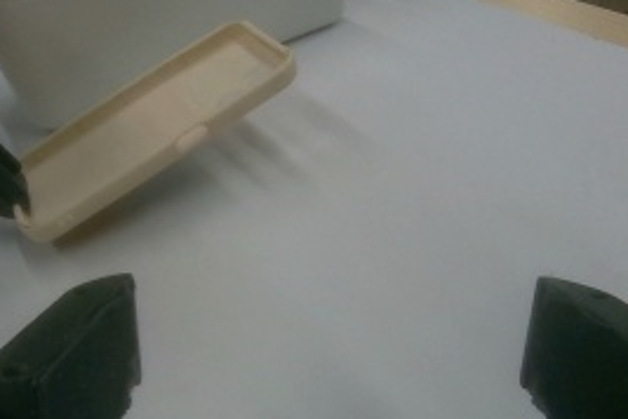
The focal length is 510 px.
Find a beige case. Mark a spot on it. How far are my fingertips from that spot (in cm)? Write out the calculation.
Where the fingertips would meet: at (323, 307), depth ≈ 11.2 cm
Beige case: at (102, 156), depth ≈ 29.2 cm
Ahead = object depth - fingertip depth = 29.2 - 11.2 = 18.0 cm
Right of the fingertips ≈ -11.2 cm
Down from the fingertips ≈ -7.3 cm
Total distance = √(ahead² + right² + down²) = √(18.0² + (-11.2)² + (-7.3)²) = 22.4 cm
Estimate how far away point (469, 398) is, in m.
0.195
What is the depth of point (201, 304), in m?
0.237
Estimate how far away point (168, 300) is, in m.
0.242
